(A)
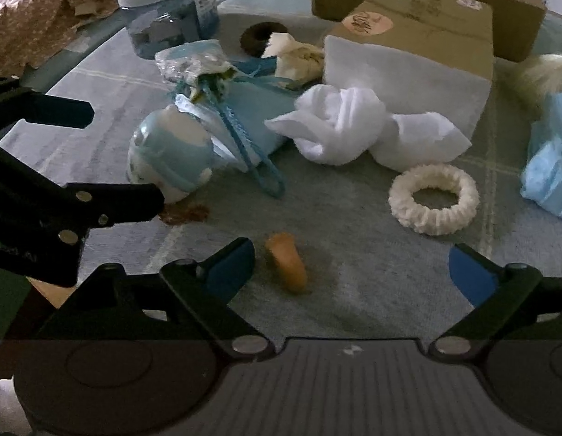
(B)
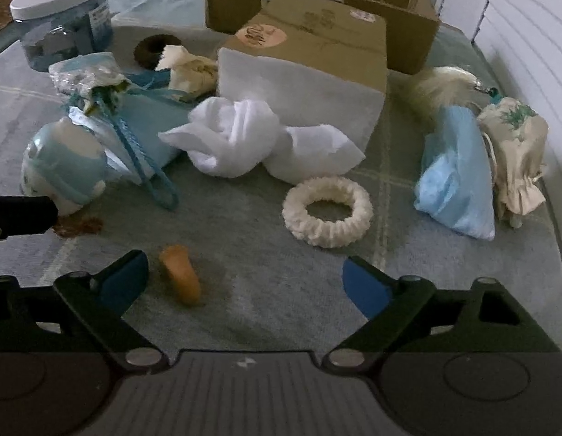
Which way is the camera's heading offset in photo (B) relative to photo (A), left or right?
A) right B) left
A
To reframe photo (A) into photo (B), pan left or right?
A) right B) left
A
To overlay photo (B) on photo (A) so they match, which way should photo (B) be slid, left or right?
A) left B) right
B
